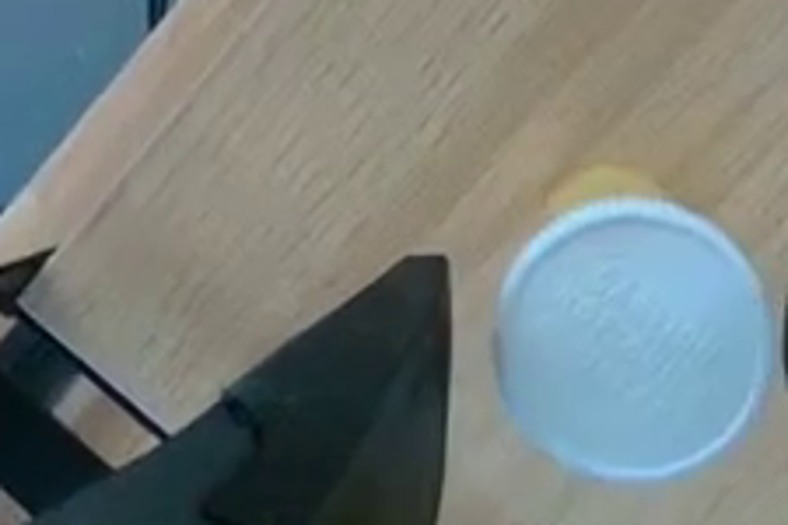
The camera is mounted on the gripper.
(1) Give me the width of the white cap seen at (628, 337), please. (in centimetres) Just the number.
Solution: 3
